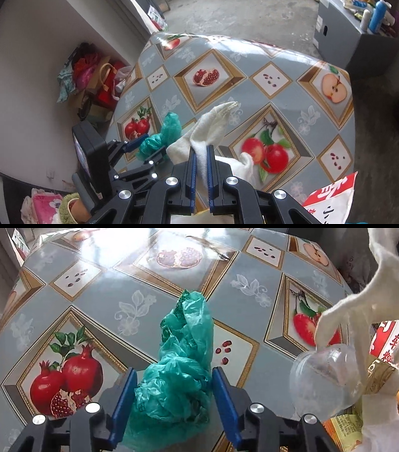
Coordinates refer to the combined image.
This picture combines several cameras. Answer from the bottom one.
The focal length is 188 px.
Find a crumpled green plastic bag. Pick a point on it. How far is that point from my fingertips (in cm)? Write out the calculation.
Where the fingertips would meet: pixel (171, 376), depth ≈ 13.1 cm
Crumpled green plastic bag: pixel (181, 363), depth ≈ 10.0 cm
Forward = object depth - fingertip depth = 10.0 - 13.1 = -3.1 cm
Right of the fingertips ≈ 0.5 cm
Down from the fingertips ≈ -1.6 cm
Straight-line distance = √(forward² + right² + down²) = √((-3.1)² + 0.5² + (-1.6)²) = 3.5 cm
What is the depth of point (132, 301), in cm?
20.4
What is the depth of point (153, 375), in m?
0.099
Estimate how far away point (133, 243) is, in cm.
26.6
